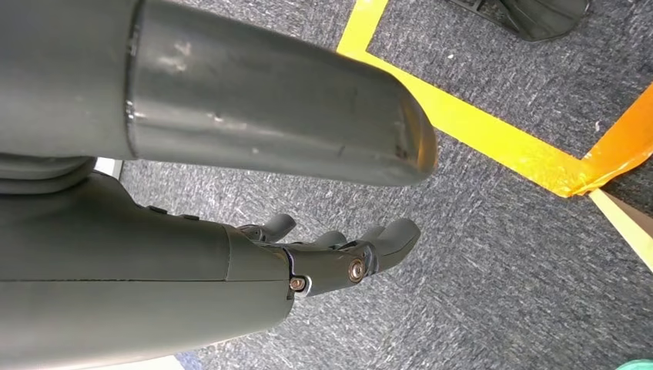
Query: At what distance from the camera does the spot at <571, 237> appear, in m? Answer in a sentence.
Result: The estimated depth of the spot at <571, 237> from the camera is 0.581m.
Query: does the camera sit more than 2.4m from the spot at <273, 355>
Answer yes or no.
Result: No
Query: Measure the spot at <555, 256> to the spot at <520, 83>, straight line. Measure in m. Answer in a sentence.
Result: The direct distance between the spot at <555, 256> and the spot at <520, 83> works out to 0.317m.
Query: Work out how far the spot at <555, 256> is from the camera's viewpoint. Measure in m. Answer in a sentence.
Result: The distance from the camera to the spot at <555, 256> comes out to 0.599m.
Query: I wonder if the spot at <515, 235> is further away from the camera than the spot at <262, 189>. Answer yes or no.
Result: No
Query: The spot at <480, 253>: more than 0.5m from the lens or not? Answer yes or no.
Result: Yes
